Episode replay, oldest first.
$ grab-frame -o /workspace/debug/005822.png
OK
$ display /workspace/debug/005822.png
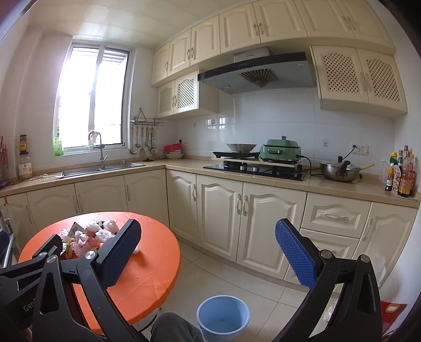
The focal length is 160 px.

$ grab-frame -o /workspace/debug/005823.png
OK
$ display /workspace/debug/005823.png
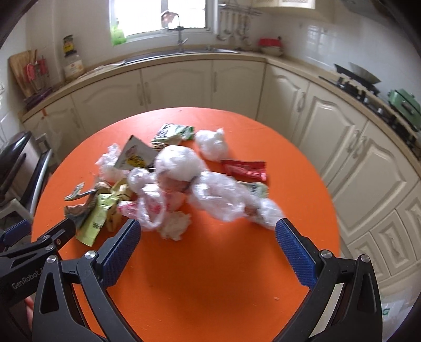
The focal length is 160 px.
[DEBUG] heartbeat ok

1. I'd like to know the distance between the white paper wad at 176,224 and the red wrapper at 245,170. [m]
0.14
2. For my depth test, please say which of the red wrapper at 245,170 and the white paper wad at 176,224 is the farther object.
red wrapper
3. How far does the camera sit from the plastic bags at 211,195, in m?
0.16
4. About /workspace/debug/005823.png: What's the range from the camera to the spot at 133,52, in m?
1.01
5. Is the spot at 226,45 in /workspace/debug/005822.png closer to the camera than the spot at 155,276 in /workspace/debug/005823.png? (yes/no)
No
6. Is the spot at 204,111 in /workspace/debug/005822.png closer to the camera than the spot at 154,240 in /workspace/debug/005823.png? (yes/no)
No
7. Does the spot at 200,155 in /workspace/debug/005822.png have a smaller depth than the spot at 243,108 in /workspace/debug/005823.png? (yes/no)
No
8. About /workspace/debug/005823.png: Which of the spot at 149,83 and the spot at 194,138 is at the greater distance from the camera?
spot at 149,83
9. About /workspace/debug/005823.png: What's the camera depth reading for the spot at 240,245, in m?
0.19
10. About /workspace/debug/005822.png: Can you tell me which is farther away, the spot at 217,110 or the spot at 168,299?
spot at 217,110
